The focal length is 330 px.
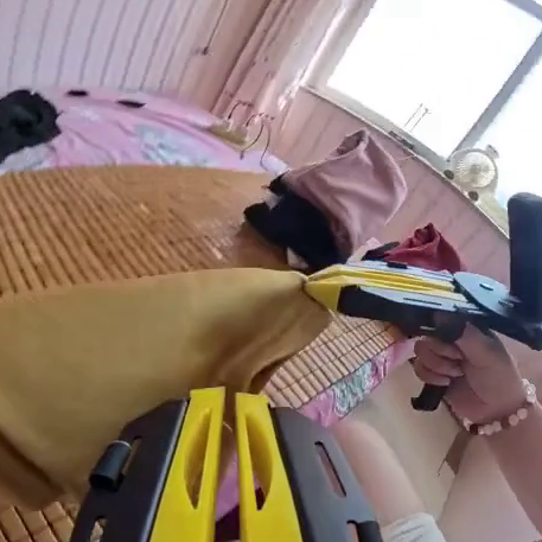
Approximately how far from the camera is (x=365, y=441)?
1.490ft

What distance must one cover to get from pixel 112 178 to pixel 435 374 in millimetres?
870

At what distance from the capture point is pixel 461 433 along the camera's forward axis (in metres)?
1.644

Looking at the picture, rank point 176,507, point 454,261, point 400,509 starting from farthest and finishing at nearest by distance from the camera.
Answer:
point 454,261
point 400,509
point 176,507

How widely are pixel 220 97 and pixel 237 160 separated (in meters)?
1.183

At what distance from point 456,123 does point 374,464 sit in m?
2.065

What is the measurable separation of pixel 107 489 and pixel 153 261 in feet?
1.968

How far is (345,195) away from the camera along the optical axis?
82.1cm

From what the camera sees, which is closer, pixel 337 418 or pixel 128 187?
pixel 337 418

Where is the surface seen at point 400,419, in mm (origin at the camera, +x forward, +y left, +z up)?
(1492, -666, -691)

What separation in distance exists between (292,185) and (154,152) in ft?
1.836

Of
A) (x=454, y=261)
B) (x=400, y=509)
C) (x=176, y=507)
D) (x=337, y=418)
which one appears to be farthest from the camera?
(x=454, y=261)

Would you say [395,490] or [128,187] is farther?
[128,187]

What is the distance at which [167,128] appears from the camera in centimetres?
140.5

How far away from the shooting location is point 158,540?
0.169ft

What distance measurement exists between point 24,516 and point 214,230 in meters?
0.713

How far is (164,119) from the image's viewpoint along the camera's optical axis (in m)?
1.519

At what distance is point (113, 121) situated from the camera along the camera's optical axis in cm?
124.5

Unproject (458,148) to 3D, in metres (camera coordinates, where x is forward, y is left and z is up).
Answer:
(1.815, -1.072, 0.782)

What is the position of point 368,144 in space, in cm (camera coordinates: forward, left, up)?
(91.0, -26.3, 36.0)

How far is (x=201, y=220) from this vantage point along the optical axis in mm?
847

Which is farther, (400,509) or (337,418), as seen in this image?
(337,418)

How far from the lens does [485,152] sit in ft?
5.485
